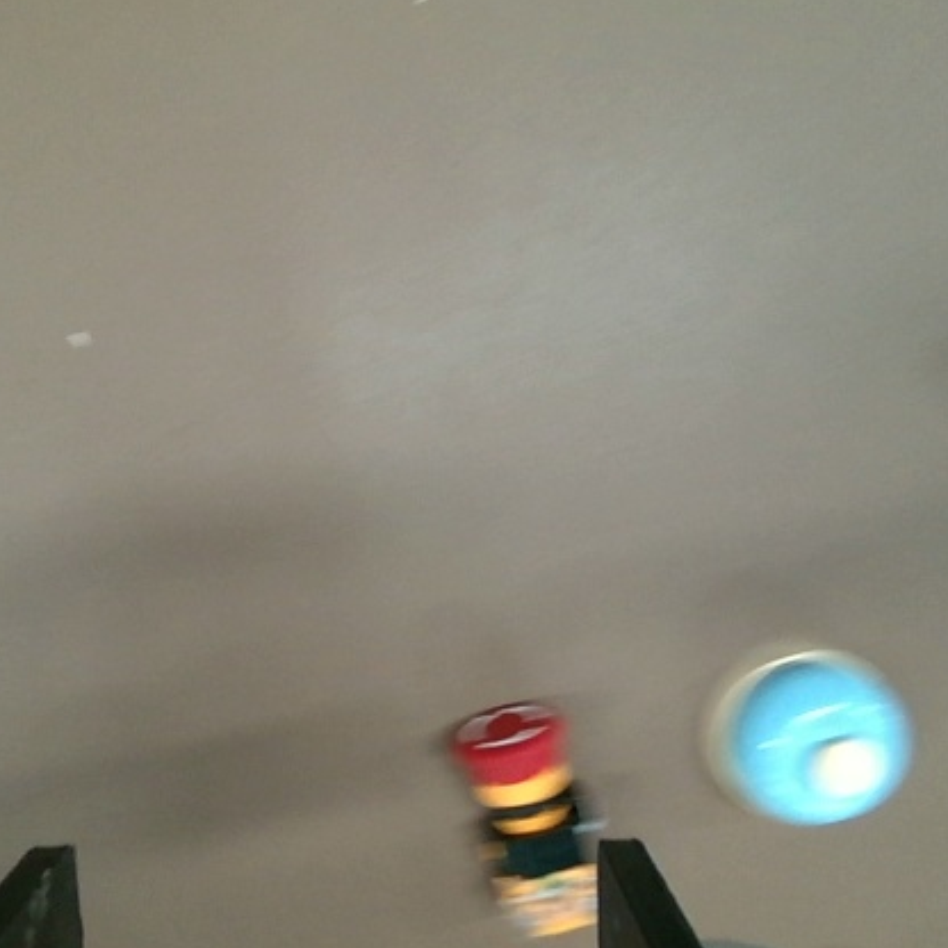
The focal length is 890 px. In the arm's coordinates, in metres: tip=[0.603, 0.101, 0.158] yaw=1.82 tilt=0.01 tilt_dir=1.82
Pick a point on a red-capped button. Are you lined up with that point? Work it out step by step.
Red-capped button: pixel (507, 744)
Going straight down, the gripper lands at: (359, 646)
Gap right in the image ≈ 0.051 m
Gap up in the image ≈ -0.027 m
Image right, in the arm's axes = (cos(yaw), sin(yaw)) = (cos(1.82), sin(1.82)) = (-0.247, 0.969)
Image up, in the arm's axes = (-sin(yaw), cos(yaw)) = (-0.969, -0.247)
Move = gap right × image right + gap up × image up = 0.051 × (-0.247, 0.969) + (-0.027) × (-0.969, -0.247) = (0.014, 0.056) m
New position = tip + move = (0.603, 0.101) + (0.014, 0.056) = (0.617, 0.157) m
Distance to move = √(0.014² + 0.056²) = 0.058 m
Lined up (within 0.02 m)? 0.058 ≥ 0.02, so no
